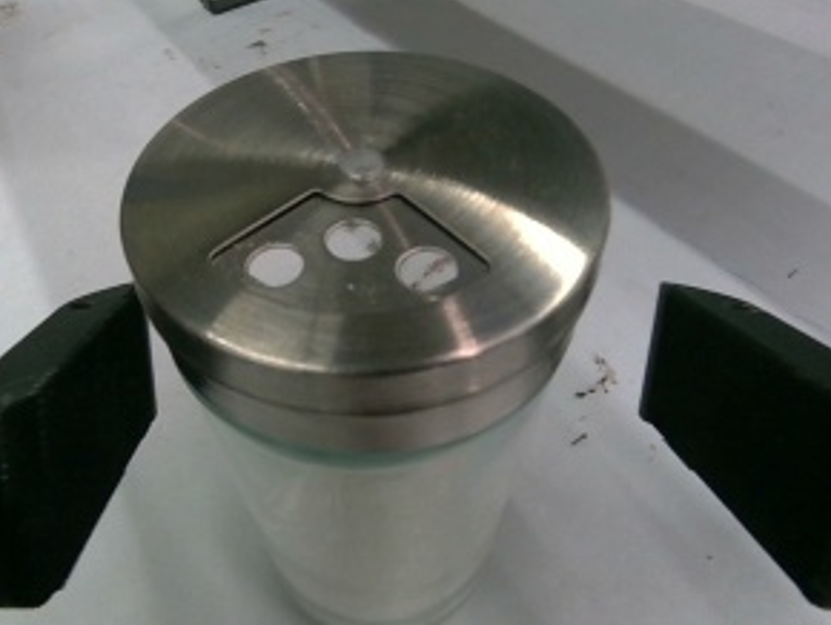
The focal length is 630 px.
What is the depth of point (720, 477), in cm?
8.3
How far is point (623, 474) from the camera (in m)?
0.143
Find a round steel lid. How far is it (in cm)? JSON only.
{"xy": [365, 204], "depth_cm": 5.3}
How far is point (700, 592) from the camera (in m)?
0.126
